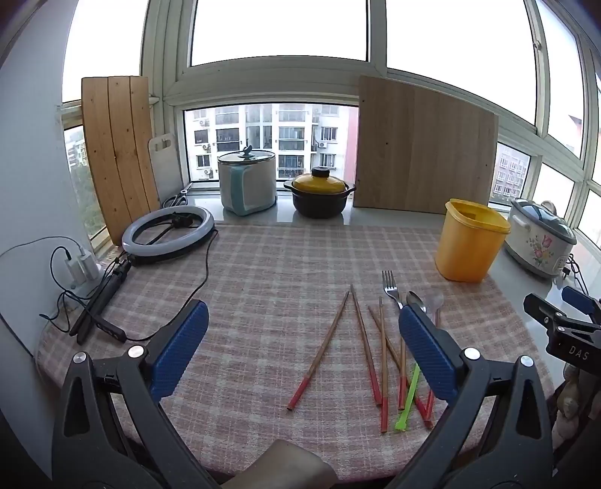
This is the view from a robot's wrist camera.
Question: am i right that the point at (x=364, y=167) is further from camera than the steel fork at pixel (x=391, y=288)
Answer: Yes.

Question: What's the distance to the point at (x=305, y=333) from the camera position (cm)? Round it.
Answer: 31 cm.

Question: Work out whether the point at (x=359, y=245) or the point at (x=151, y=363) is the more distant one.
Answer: The point at (x=359, y=245).

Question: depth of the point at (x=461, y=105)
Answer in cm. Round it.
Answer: 54 cm.

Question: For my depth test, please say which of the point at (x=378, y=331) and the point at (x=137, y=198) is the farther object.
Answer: The point at (x=137, y=198).

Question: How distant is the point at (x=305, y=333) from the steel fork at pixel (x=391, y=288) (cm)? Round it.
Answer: 18 cm.

